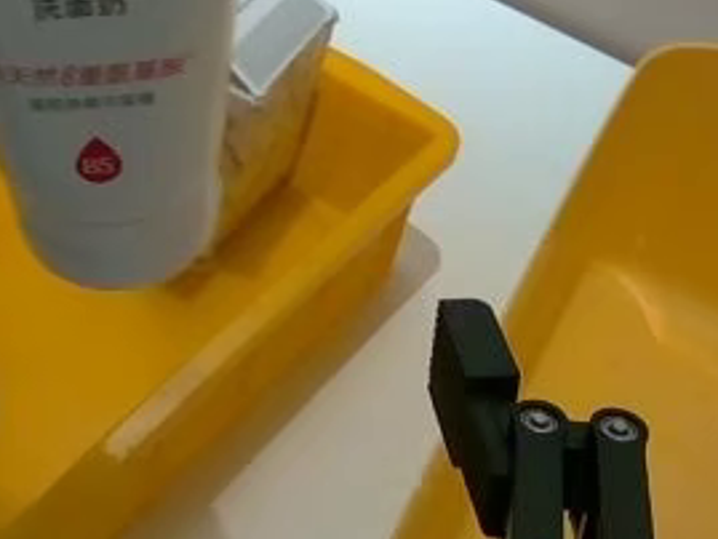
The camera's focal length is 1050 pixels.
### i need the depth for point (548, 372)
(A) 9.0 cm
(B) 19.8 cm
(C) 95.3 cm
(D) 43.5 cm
D

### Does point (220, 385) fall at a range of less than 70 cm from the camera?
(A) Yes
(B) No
A

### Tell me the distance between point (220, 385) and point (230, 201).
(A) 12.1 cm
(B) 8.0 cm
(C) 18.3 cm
B

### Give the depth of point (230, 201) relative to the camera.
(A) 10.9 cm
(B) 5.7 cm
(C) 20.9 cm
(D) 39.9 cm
D

